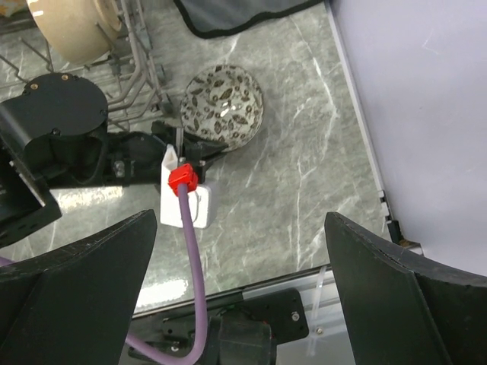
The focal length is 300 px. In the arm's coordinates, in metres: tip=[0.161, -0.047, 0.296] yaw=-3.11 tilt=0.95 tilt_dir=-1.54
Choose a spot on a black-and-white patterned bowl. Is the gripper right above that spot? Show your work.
Black-and-white patterned bowl: at (223, 104)
Spot straight below the gripper: (247, 208)
Gap right in the picture ≈ -0.036 m
Gap up in the picture ≈ 0.151 m
Picture right, in the arm's axes = (cos(yaw), sin(yaw)) = (cos(-3.11), sin(-3.11)) = (-1.000, -0.032)
Picture up, in the arm's axes = (-sin(yaw), cos(yaw)) = (0.032, -1.000)
Move = gap right * picture right + gap up * picture up = -0.036 * (-1.000, -0.032) + 0.151 * (0.032, -1.000) = (0.041, -0.150) m
Goal = tip + move = (0.161, -0.047) + (0.041, -0.150) = (0.202, -0.197) m
Distance to move = sqrt(0.041^2 + (-0.150)^2) = 0.156 m
Lined up (within 0.02 m)? 0.156 >= 0.02, so no
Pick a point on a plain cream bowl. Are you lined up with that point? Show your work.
Plain cream bowl: at (72, 30)
Spot straight below the gripper: (247, 208)
Gap right in the picture ≈ -0.198 m
Gap up in the picture ≈ 0.203 m
Picture right, in the arm's axes = (cos(yaw), sin(yaw)) = (cos(-3.11), sin(-3.11)) = (-1.000, -0.032)
Picture up, in the arm's axes = (-sin(yaw), cos(yaw)) = (0.032, -1.000)
Move = gap right * picture right + gap up * picture up = -0.198 * (-1.000, -0.032) + 0.203 * (0.032, -1.000) = (0.204, -0.197) m
Goal = tip + move = (0.161, -0.047) + (0.204, -0.197) = (0.365, -0.244) m
Distance to move = sqrt(0.204^2 + (-0.197)^2) = 0.284 m
Lined up (within 0.02 m)? 0.284 >= 0.02, so no
